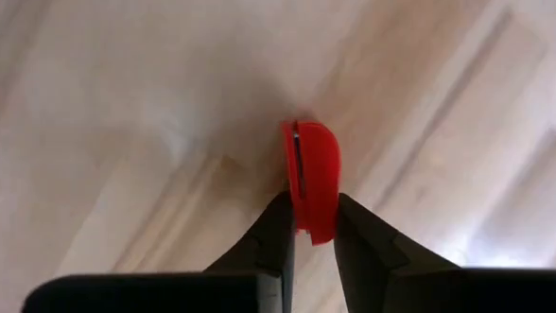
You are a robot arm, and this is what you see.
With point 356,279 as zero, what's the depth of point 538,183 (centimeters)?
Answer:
Depth difference is 5.2 cm.
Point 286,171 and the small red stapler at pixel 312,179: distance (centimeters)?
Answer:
Approximately 1.9 cm.
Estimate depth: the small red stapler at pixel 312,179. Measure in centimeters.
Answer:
I'd estimate 9.3 cm.
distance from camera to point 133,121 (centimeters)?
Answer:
Maybe 9.9 cm.
